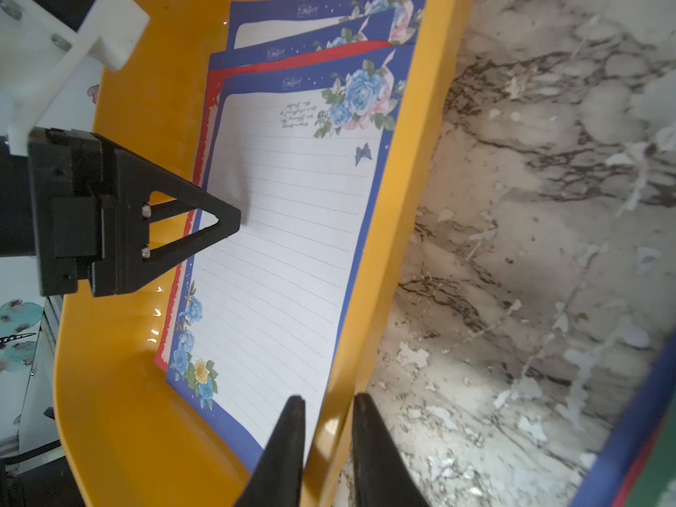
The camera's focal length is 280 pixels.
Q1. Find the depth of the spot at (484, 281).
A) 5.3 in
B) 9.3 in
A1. A) 5.3 in

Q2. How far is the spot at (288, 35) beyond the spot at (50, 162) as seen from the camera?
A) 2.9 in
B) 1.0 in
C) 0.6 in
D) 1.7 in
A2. A) 2.9 in

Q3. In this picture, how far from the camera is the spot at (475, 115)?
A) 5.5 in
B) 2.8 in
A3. A) 5.5 in

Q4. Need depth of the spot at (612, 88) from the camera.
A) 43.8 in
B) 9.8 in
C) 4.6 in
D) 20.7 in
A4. C) 4.6 in

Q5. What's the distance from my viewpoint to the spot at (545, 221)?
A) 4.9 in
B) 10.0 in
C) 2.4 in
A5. A) 4.9 in

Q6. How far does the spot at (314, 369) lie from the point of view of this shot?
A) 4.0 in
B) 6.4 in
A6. B) 6.4 in

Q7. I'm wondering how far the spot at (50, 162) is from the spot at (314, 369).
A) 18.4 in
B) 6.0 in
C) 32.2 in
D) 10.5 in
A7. B) 6.0 in

